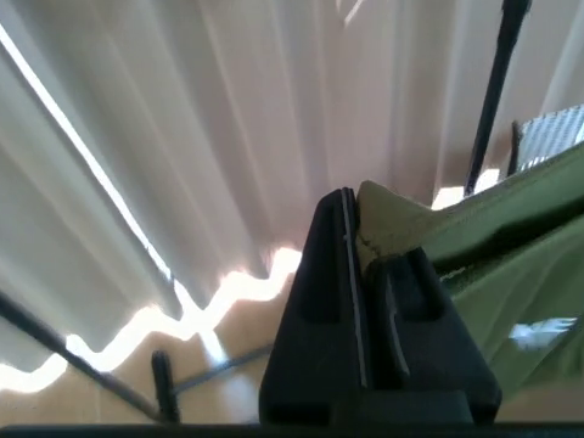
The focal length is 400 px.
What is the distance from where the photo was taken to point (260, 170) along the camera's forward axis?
2.885ft

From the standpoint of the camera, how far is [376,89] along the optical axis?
0.833m

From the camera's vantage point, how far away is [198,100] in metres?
0.721

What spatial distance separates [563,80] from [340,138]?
64.6cm

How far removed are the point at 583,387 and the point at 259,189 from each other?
0.879 meters

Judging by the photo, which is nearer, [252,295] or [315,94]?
[315,94]

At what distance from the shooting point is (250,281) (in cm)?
113.5

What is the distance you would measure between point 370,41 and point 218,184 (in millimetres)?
426

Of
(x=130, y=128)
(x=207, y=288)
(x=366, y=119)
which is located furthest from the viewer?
(x=207, y=288)

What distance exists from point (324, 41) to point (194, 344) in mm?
815

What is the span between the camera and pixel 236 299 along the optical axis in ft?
3.714

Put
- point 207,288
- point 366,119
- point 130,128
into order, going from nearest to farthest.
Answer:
point 130,128 → point 366,119 → point 207,288

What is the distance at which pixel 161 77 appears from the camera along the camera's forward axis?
67.2 cm

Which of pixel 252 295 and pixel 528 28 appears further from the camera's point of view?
pixel 252 295

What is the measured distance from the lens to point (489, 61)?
2.863ft

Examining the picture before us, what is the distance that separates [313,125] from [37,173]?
51.7 cm

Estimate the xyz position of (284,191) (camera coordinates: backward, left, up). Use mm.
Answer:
(-944, 17, 66)

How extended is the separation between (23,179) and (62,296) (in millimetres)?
331

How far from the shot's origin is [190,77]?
2.253 ft

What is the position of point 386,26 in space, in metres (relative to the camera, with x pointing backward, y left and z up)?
(-0.739, -0.181, 0.371)

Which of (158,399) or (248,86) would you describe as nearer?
(248,86)

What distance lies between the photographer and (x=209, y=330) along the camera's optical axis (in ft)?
3.575

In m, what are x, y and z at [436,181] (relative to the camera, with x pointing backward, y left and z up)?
(-1.114, -0.421, 0.109)
